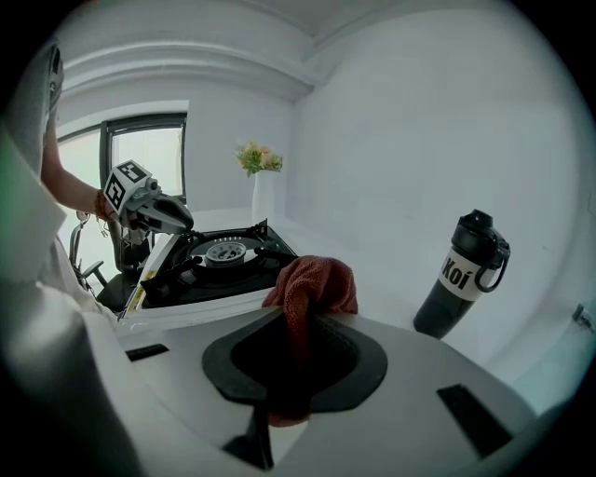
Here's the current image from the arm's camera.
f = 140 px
[request] Tell me the distance from the camera to point (349, 237). Roughly is fine. Spell it out.
[reply] one hundred centimetres
[request] Any idea how far point (302, 205) is from point (290, 204)? Roughly is fine. Spell it out.
[reply] twenty-two centimetres
[request] How far away from the viewer does point (177, 250) sit? Roughly is fine. Spell it out.
[reply] twenty-one centimetres
[request] I want the one farther from the camera, point (302, 205) or point (176, 203).
[reply] point (302, 205)
[request] Tell me the distance from the viewpoint to point (389, 229). Roughly is fine. Spell it out.
[reply] seventy-six centimetres
[request] What is the depth value of point (255, 136)? Roughly is fine. Spell it out.
[reply] one hundred nineteen centimetres
[request] I want to know how far point (290, 204) is from the camera. Roughly is fine. Spell it out.
[reply] one hundred fifty-seven centimetres
